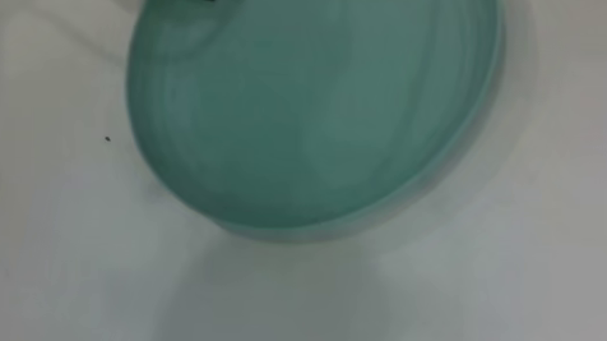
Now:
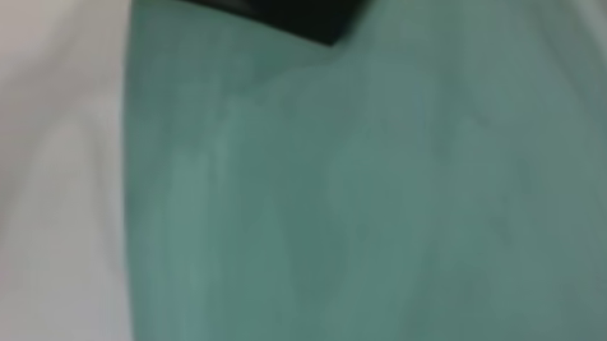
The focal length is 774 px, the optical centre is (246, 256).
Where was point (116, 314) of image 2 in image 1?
[87, 195]
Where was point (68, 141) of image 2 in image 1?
[11, 77]
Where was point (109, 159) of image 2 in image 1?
[52, 81]
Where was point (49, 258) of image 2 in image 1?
[16, 170]
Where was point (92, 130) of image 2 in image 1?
[31, 64]
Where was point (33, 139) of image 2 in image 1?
out of view
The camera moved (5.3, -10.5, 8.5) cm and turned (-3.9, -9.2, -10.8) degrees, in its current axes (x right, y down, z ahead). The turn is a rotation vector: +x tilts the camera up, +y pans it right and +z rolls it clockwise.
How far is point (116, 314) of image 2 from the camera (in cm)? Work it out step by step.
Match in image 1: (87, 195)
Lens distortion: small
Corrected for the turn = (87, 195) rotated by (3.9, 9.2, 10.8) degrees = (231, 127)
Shift in y = 127 - 314 = -187 px
Pixels from centre = 127 - 256 = -129 px
Depth = (focal length × move down - pixels from centre × move ahead) / shift = (774 × (-10.5) - (-129) × 8.5) / (-187) = (-8127 - (-1096.5)) / (-187) = -7030.5 / (-187) = 37.6 cm
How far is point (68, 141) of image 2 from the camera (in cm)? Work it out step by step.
Match in image 1: (11, 77)
Lens distortion: small
Corrected for the turn = (11, 77) rotated by (3.9, 9.2, 10.8) degrees = (179, -2)
Shift in y = -2 - 141 = -143 px
Pixels from centre = -2 - 256 = -258 px
Depth = (focal length × move down - pixels from centre × move ahead) / shift = (774 × (-10.5) - (-258) × 8.5) / (-143) = (-8127 - (-2193)) / (-143) = -5934 / (-143) = 41.5 cm
